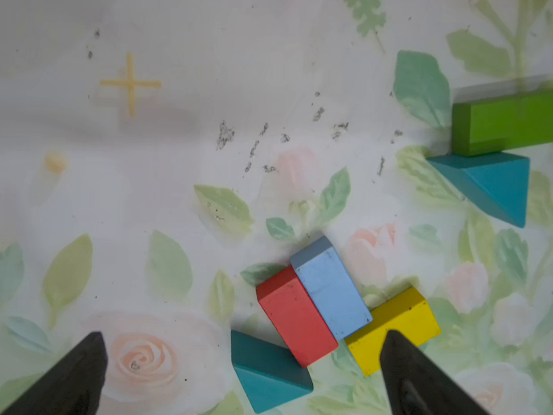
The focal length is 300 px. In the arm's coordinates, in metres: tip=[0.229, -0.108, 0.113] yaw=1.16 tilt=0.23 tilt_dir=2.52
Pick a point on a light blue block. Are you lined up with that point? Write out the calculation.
Light blue block: at (317, 264)
Going straight down, the gripper lands at: (239, 224)
Offset right in the image ≈ 0.048 m
Offset up in the image ≈ -0.020 m
Image right, in the arm's axes = (cos(yaw), sin(yaw)) = (cos(1.16), sin(1.16)) = (0.399, 0.917)
Image up, in the arm's axes = (-sin(yaw), cos(yaw)) = (-0.917, 0.399)
Move = offset right × image right + offset up × image up = 0.048 × (0.399, 0.917) + (-0.020) × (-0.917, 0.399) = (0.037, 0.036) m
Target = tip + move = (0.229, -0.108) + (0.037, 0.036) = (0.266, -0.072) m
Distance to move = √(0.037² + 0.036²) = 0.052 m
Lined up (within 0.02 m)? 0.052 ≥ 0.02, so no
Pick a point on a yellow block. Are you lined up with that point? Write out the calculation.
Yellow block: at (403, 315)
Going straight down, the gripper lands at: (239, 224)
Offset right in the image ≈ 0.108 m
Offset up in the image ≈ -0.058 m
Image right, in the arm's axes = (cos(yaw), sin(yaw)) = (cos(1.16), sin(1.16)) = (0.399, 0.917)
Image up, in the arm's axes = (-sin(yaw), cos(yaw)) = (-0.917, 0.399)
Move = offset right × image right + offset up × image up = 0.108 × (0.399, 0.917) + (-0.058) × (-0.917, 0.399) = (0.096, 0.076) m
Target = tip + move = (0.229, -0.108) + (0.096, 0.076) = (0.325, -0.032) m
Distance to move = √(0.096² + 0.076²) = 0.122 m
Lined up (within 0.02 m)? 0.122 ≥ 0.02, so no
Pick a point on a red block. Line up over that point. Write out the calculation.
Red block: at (288, 305)
Going straight down, the gripper lands at: (239, 224)
Offset right in the image ≈ 0.030 m
Offset up in the image ≈ -0.047 m
Image right, in the arm's axes = (cos(yaw), sin(yaw)) = (cos(1.16), sin(1.16)) = (0.399, 0.917)
Image up, in the arm's axes = (-sin(yaw), cos(yaw)) = (-0.917, 0.399)
Move = offset right × image right + offset up × image up = 0.030 × (0.399, 0.917) + (-0.047) × (-0.917, 0.399) = (0.055, 0.009) m
Target = tip + move = (0.229, -0.108) + (0.055, 0.009) = (0.284, -0.099) m
Distance to move = √(0.055² + 0.009²) = 0.056 m
Lined up to begin with (within 0.02 m)? 0.056 ≥ 0.02, so no
